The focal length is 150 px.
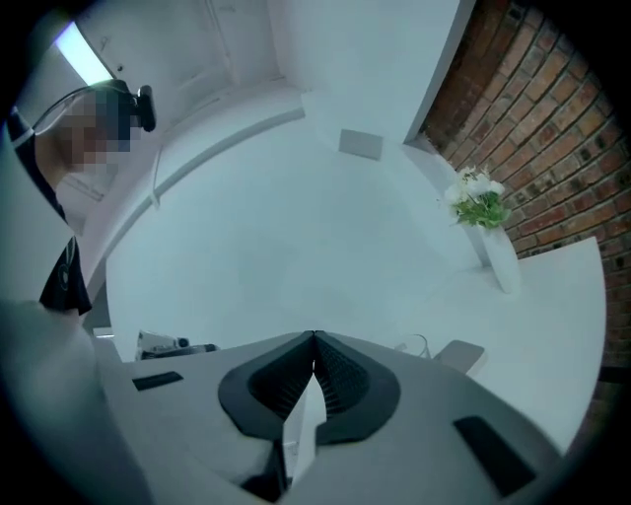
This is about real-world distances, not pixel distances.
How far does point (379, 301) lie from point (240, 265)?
58.4 centimetres

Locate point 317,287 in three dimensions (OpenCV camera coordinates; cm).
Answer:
(0.5, 12.9, 56.2)

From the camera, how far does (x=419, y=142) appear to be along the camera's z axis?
21.07 inches

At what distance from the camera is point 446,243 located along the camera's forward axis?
542 mm

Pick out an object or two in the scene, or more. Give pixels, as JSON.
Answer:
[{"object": "cup", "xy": [415, 347]}]

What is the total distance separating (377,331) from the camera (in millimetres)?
513

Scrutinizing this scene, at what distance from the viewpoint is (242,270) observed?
23.04 inches

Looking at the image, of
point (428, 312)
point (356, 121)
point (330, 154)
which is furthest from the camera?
point (330, 154)

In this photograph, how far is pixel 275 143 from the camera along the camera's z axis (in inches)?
29.96

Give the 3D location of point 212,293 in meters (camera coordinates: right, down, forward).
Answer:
(-0.455, 0.173, 0.564)

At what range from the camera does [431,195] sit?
1.692 feet

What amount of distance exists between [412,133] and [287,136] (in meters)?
0.699

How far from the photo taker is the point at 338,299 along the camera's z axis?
0.549 m

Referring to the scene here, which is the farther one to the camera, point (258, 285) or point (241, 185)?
point (241, 185)

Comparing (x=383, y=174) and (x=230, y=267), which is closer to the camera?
(x=230, y=267)

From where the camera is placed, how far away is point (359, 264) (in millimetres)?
578

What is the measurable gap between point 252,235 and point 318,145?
62.4cm

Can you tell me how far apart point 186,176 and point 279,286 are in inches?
38.96
